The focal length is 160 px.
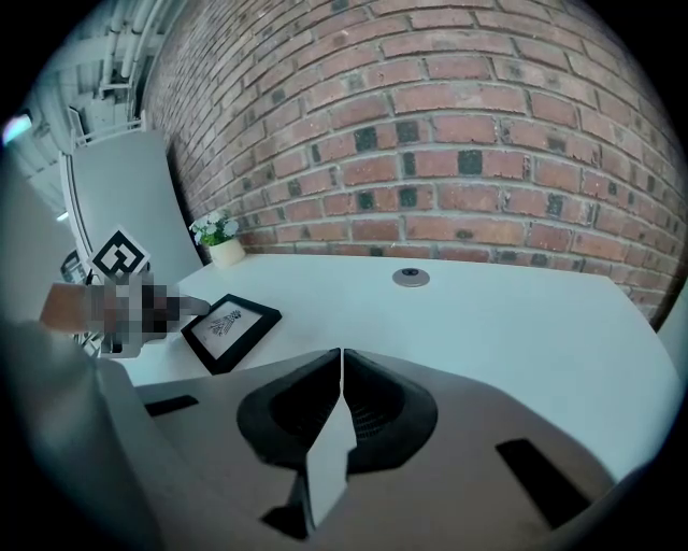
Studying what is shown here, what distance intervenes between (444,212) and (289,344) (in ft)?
1.06

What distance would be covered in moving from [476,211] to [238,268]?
0.60 meters

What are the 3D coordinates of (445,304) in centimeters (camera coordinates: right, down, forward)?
(13.3, 3.9, 18.8)

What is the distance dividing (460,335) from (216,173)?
0.80 meters

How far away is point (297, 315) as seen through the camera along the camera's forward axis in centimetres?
21.9

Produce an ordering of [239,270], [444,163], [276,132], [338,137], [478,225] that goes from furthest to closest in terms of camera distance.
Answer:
[239,270] → [276,132] → [338,137] → [478,225] → [444,163]

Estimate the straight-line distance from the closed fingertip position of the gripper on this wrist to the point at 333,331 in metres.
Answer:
0.08

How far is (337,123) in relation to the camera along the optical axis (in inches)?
9.78

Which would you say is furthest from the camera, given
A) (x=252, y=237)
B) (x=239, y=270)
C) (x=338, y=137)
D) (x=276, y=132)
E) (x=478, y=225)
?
(x=252, y=237)

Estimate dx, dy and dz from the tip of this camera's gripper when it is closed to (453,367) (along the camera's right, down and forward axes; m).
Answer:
(0.106, 0.031, 0.010)

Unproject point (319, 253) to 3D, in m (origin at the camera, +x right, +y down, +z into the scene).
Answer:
(-0.062, -0.054, 0.434)

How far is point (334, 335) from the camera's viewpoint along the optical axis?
179 millimetres

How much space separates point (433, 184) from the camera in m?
0.24

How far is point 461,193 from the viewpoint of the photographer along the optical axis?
227mm

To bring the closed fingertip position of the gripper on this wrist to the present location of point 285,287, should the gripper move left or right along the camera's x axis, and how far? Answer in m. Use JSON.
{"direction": "left", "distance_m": 0.099}

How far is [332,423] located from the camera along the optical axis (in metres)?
0.10

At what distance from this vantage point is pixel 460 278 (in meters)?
0.22

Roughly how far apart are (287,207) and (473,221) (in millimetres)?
424

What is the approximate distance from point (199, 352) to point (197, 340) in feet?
0.09

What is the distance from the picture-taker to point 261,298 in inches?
10.80

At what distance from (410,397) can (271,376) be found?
0.208 ft

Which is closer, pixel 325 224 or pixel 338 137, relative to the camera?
pixel 338 137

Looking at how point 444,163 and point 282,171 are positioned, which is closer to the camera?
point 444,163

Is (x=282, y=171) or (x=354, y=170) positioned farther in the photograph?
(x=282, y=171)

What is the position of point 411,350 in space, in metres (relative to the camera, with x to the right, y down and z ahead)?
(0.067, 0.075, 0.144)

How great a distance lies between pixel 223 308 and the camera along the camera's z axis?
237 millimetres

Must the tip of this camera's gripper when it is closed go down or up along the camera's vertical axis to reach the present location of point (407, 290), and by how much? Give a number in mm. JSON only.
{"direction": "up", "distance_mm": 29}
